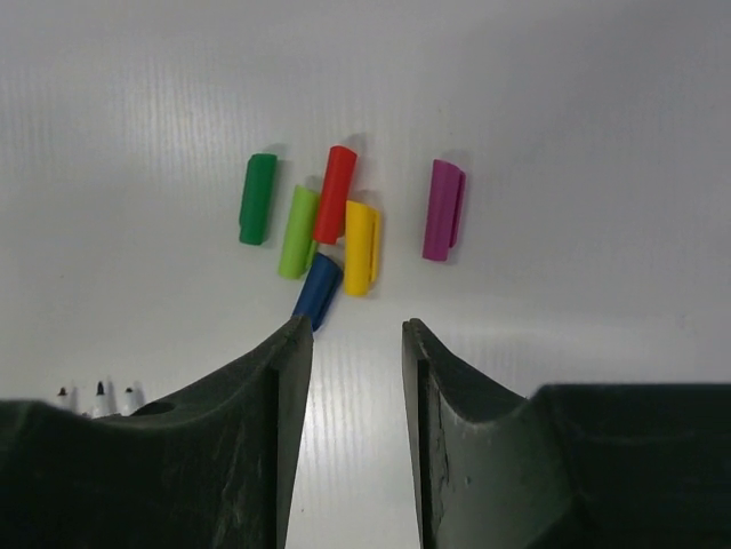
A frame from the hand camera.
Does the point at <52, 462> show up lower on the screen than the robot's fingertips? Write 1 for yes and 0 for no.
1.
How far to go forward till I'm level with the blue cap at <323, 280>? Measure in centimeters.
It's 4.3cm.
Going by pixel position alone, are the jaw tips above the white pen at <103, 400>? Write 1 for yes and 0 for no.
1.
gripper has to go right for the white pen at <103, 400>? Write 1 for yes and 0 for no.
0
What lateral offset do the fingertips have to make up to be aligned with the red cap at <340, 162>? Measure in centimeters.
It's 1.1cm left.
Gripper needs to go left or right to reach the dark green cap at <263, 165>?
Left for the dark green cap at <263, 165>.
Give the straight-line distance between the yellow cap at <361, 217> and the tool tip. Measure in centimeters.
Distance is 6.0cm.
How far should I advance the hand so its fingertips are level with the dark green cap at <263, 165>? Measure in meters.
Something like 0.081m.
